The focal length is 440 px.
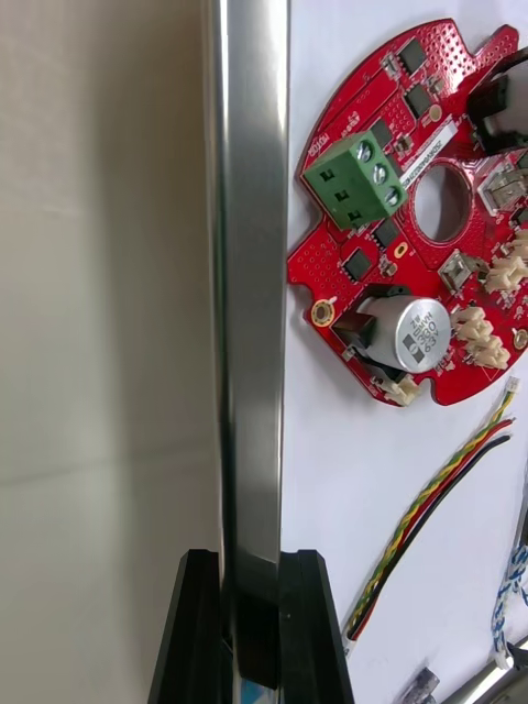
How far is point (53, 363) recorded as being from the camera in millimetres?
115

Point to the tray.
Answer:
[250, 219]

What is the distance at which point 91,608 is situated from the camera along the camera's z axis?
142 millimetres

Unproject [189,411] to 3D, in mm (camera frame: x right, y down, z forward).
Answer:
(-20, 19, 135)

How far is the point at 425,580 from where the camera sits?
0.215 m

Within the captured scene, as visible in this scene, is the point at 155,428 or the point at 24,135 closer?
the point at 24,135

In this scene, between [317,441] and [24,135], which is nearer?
[24,135]

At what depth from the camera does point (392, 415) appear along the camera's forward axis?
0.562 feet

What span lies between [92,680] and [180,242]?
5.90 inches

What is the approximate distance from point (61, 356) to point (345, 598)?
16.5cm

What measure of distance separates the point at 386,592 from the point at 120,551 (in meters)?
0.135

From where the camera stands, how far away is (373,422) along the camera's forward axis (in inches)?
6.63

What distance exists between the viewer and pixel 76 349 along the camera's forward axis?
11.6cm

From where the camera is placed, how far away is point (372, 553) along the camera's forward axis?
193mm

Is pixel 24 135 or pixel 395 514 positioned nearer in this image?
pixel 24 135

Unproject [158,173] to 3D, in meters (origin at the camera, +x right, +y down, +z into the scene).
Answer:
(-0.025, -0.046, 0.111)

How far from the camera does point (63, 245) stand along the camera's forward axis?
10.8cm

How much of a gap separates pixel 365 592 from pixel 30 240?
0.198m
